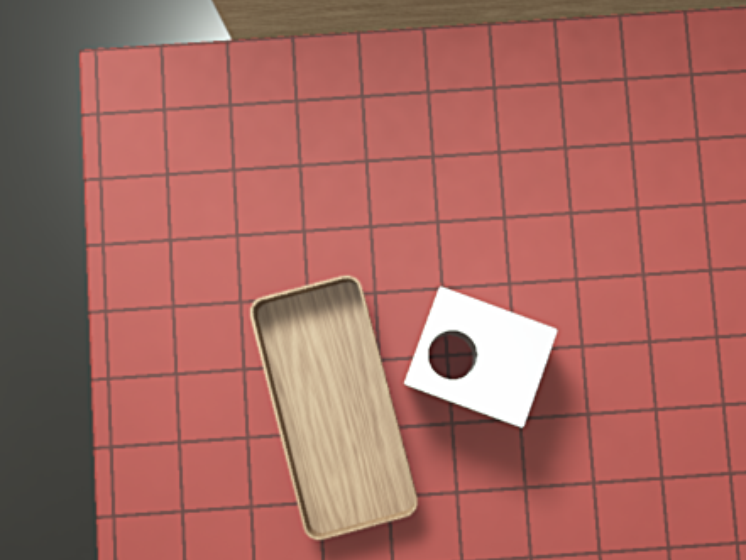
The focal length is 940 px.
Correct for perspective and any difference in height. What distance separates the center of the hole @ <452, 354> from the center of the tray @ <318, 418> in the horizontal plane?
8.3 cm
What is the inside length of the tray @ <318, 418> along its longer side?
15.9 cm
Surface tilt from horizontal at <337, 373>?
0 deg
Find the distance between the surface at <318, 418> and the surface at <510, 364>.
13.8 cm
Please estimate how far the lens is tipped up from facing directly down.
8 deg
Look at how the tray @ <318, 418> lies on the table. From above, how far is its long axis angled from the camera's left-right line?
75 deg
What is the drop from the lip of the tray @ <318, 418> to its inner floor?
2.0 cm
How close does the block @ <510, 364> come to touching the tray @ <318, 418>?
1.1 cm
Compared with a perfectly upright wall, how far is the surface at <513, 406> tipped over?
90 deg
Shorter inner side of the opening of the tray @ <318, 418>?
7.2 cm
